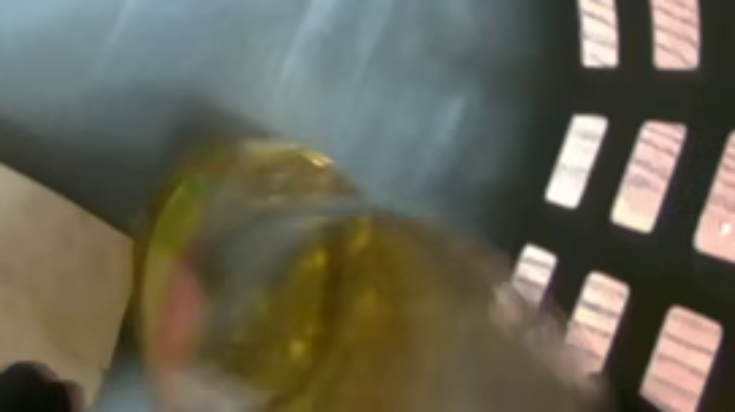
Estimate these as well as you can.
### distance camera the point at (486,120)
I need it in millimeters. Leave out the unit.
207

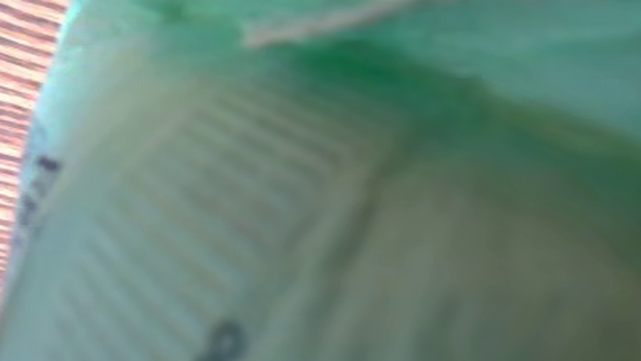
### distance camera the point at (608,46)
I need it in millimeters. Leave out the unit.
80

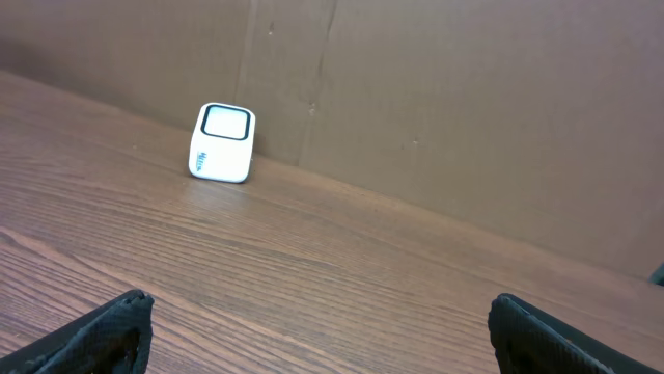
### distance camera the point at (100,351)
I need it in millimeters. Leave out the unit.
73

